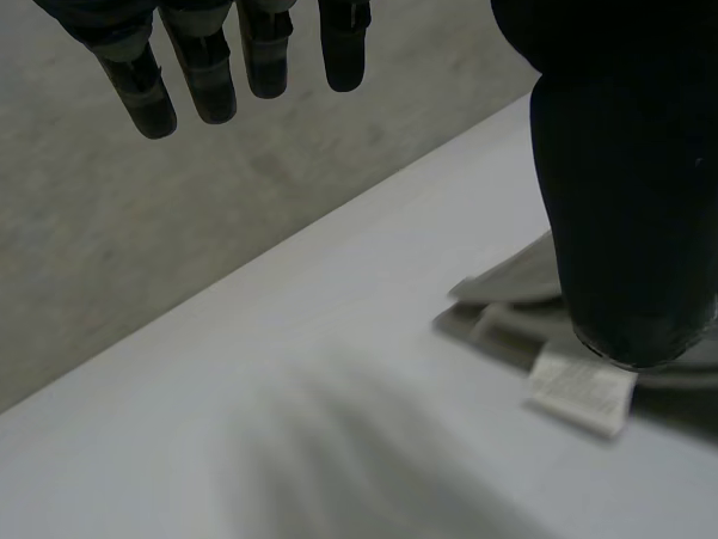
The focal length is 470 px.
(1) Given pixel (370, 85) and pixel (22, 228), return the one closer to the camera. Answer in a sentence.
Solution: Weighing pixel (370, 85) against pixel (22, 228) for camera distance, the nearer is pixel (22, 228).
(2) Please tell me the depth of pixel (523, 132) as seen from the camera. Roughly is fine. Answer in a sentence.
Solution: The distance between the camera and pixel (523, 132) comes out to 668 millimeters.
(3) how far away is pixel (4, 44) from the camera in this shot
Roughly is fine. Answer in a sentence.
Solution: The distance between the lens and pixel (4, 44) is 530 millimeters.
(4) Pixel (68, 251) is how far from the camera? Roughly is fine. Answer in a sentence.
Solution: The depth of pixel (68, 251) is 597 millimeters.
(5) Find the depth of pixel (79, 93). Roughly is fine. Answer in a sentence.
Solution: From the lens, pixel (79, 93) is about 570 millimeters away.
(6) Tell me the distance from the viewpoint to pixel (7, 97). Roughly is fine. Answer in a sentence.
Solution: Along the camera's viewing axis, pixel (7, 97) is 540 millimeters out.
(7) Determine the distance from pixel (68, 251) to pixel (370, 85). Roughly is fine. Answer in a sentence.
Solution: The distance separating pixel (68, 251) and pixel (370, 85) is roughly 494 millimeters.
